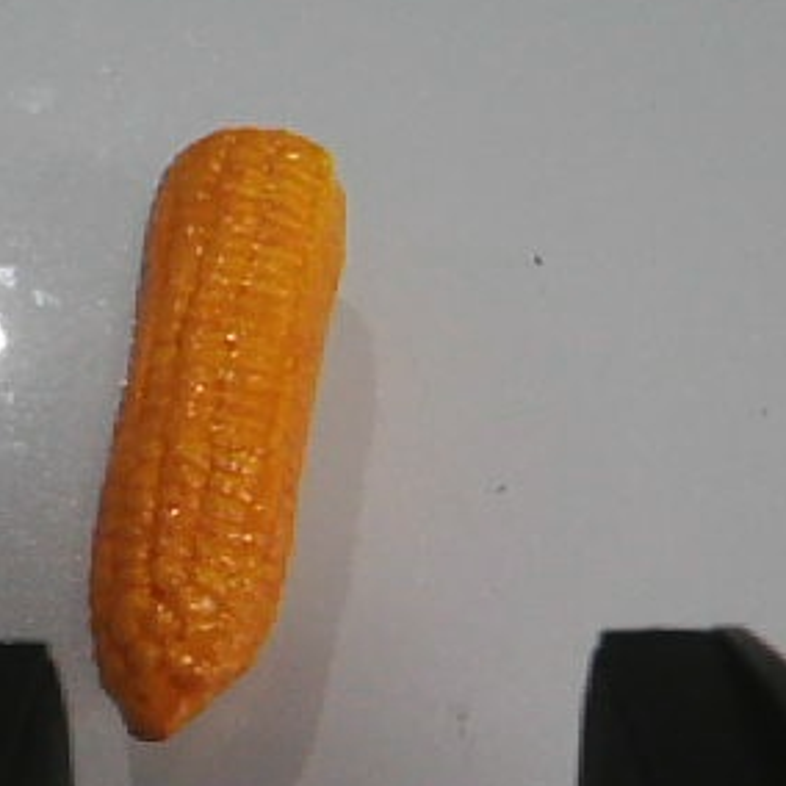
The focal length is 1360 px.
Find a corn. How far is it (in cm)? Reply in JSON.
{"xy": [242, 256], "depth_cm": 28.1}
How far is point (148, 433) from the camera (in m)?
0.266
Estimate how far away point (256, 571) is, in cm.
25.9
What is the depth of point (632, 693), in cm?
10.1
